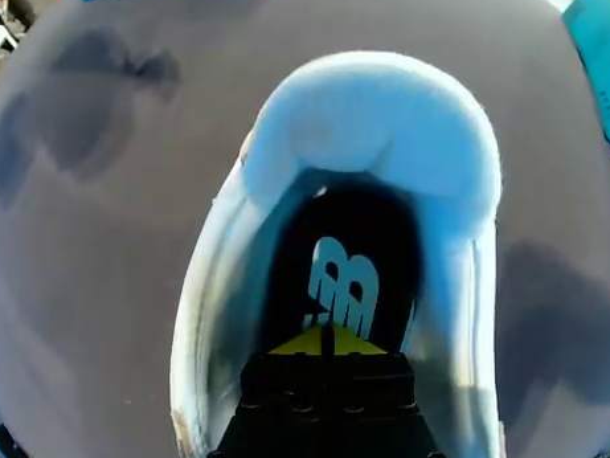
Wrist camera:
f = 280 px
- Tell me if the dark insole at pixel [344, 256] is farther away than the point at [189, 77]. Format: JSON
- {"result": false}
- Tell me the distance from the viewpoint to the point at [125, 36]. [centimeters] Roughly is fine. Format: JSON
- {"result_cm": 19}
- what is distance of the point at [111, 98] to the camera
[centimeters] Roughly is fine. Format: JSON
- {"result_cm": 17}
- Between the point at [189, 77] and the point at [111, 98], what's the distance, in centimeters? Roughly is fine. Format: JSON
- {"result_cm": 8}
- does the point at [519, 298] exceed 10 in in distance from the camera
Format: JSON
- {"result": false}
